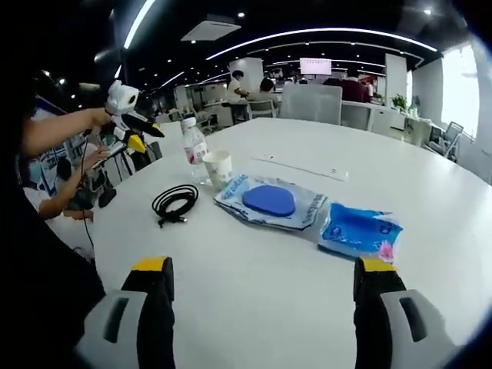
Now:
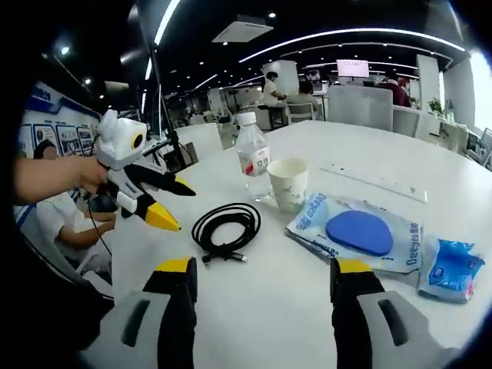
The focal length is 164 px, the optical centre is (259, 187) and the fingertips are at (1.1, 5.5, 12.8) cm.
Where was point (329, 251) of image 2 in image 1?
[240, 212]
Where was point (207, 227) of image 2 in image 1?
[163, 203]
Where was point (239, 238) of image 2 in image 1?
[182, 207]
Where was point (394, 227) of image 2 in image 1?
[299, 197]
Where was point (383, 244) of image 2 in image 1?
[285, 208]
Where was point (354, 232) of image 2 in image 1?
[262, 199]
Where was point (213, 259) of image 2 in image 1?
[165, 222]
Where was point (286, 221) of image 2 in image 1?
[215, 194]
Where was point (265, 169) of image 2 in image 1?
[202, 158]
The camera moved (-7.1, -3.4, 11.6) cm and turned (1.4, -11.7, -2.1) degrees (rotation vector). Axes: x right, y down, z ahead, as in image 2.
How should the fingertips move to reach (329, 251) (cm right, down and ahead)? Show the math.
Match in image 1: (240, 212)
Lens distortion: too large to triangulate
Depth by eye ≈ 20.3 cm
Right of the camera ≈ 9.8 cm
Down from the camera ≈ 9.0 cm
From the fingertips = (right, down, depth) − fingertips = (9.8, 9.0, 20.3) − (1.1, 5.5, 12.8) = (8.7, 3.5, 7.5) cm
Between the fingers? no
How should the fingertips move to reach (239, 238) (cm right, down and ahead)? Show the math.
Match in image 1: (182, 207)
Lens distortion: small
Corrected for the turn = (182, 207) rotated by (-1.4, 11.7, 2.1) degrees = (219, 207)
Shift in y = 207 − 238 = -31 px
Pixels from centre = 207 − 187 = 20 px
Depth = (focal length × move down − pixels from centre × move ahead) / shift = (164 × (-3.4) − 20 × 11.6) / (-31) = (-557.6 − 232) / (-31) = -789.6 / (-31) = 25.5 cm
Right of the camera ≈ -3.3 cm
Down from the camera ≈ 8.2 cm
From the fingertips = (right, down, depth) − fingertips = (-3.3, 8.2, 25.5) − (1.1, 5.5, 12.8) = (-4.4, 2.7, 12.7) cm
Between the fingers? no
